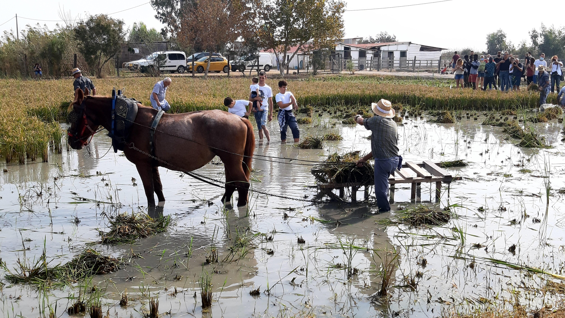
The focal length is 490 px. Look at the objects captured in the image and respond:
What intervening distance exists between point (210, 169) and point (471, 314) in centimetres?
621

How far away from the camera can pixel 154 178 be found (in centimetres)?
695

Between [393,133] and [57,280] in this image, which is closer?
[57,280]

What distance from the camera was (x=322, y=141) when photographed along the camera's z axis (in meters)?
11.7

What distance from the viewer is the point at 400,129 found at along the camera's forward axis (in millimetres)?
13906

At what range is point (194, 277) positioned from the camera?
15.7 ft

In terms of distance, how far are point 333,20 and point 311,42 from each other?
261cm

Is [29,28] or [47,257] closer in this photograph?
[47,257]

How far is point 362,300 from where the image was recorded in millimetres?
4309

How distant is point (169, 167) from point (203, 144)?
59cm

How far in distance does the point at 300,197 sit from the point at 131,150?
258cm

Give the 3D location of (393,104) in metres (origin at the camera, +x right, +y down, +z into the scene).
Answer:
(4.15, -2.04, 18.17)

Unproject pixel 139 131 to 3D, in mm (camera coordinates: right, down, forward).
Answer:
(-1913, -373, 6504)

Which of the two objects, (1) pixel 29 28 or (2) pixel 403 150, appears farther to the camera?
(1) pixel 29 28

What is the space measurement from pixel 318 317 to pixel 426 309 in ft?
3.06

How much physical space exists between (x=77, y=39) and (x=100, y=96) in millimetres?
29546

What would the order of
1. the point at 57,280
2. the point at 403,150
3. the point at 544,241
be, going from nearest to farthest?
1. the point at 57,280
2. the point at 544,241
3. the point at 403,150

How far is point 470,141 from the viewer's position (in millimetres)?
11797

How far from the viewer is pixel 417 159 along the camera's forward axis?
391 inches

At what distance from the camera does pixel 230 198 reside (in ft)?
23.1

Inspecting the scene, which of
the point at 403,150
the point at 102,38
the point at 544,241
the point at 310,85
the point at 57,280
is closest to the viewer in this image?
the point at 57,280

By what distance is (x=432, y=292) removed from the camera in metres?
4.43

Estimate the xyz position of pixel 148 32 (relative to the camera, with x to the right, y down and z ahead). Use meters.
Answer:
(-20.61, -19.42, 74.81)
